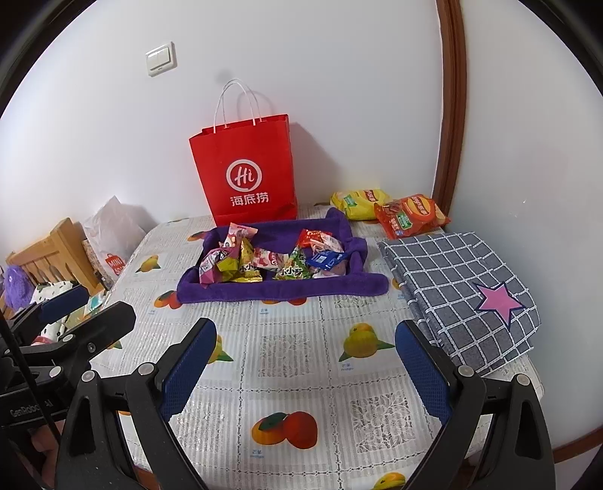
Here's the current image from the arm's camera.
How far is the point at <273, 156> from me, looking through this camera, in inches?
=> 19.0
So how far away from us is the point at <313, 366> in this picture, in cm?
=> 30.2
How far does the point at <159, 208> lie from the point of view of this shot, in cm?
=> 66.3
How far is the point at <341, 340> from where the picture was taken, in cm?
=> 33.6
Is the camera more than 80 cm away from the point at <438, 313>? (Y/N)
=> N
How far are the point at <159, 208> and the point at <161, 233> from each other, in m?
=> 0.099
